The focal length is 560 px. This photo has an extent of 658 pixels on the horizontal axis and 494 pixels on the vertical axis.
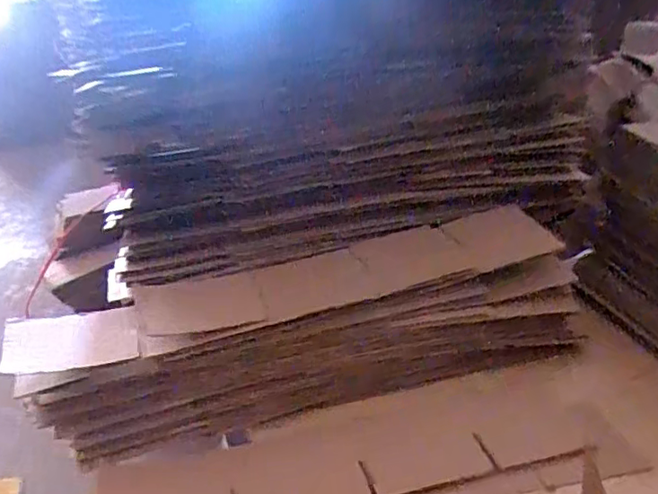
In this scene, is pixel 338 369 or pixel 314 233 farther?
pixel 314 233

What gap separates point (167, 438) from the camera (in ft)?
1.884

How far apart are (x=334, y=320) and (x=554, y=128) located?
0.476 metres

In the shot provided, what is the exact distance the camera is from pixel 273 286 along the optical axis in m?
0.645

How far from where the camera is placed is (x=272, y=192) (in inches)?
28.13

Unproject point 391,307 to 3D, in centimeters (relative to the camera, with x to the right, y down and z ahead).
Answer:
(6.9, 6.7, 62.7)

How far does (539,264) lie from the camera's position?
0.698 metres

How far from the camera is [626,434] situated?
0.611 metres

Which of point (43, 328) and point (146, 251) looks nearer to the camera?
point (43, 328)

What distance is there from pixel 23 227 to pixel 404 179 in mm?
1989

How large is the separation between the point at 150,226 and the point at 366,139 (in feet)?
0.960

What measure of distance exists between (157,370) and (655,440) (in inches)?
20.50

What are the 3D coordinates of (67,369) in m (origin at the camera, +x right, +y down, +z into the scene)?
(-0.242, 0.113, 0.505)

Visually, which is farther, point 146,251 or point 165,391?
point 146,251

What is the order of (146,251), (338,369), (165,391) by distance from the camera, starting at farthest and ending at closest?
(146,251)
(338,369)
(165,391)

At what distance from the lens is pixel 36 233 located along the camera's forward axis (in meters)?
2.152

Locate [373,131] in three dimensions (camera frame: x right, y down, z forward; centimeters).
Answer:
(5.4, -14.0, 68.6)

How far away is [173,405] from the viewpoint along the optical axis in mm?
564

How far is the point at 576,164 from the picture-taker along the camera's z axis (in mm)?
859

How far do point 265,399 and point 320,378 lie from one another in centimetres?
6.7

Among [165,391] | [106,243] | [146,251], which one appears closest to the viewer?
[165,391]

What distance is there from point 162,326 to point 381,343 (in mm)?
245

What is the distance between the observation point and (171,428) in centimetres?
57.1
